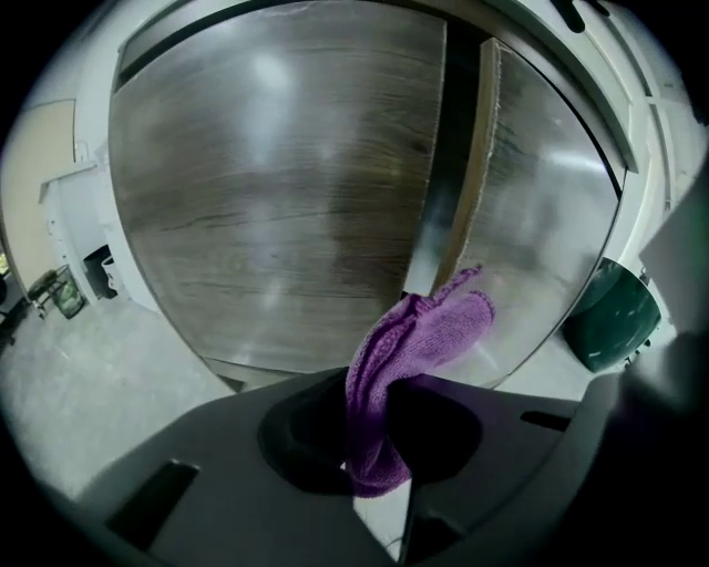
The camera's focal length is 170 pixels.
**Estimate how far the spot at <228, 215> lies from the spot at <246, 223> in the physical scene. Give it in centimetres. Write numbers in words.**
Two centimetres.

**The spot at <328, 227> vs the spot at <389, 299>, which is nearer the lens?**
The spot at <328, 227>.

**How far away from the viewer does the spot at <217, 206> sit, in centimetres? Write numbers in words.**
Twelve centimetres.

**Checking: how far is the spot at <228, 215> from my camera right now, in centimetres? Write numbers in words.**
Twelve centimetres.

